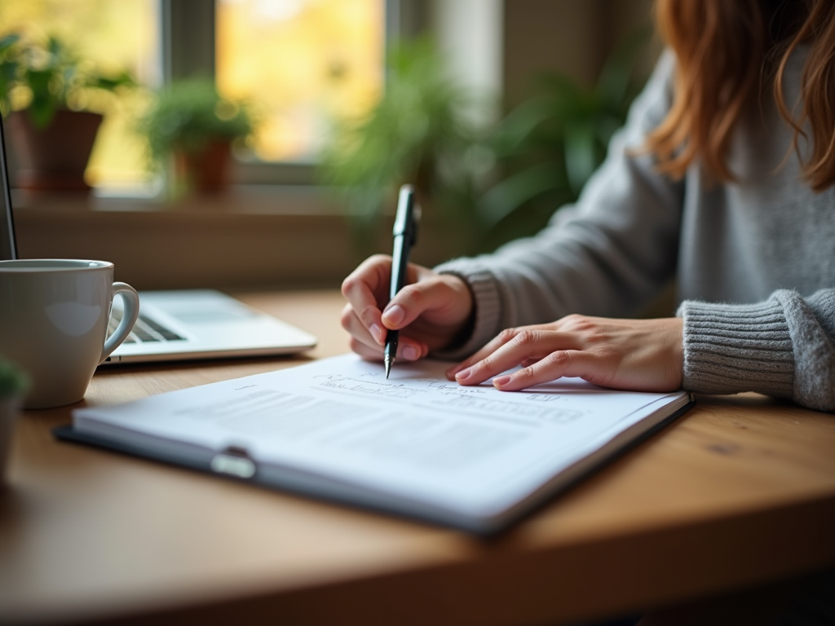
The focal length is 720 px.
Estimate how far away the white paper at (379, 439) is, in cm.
44.4
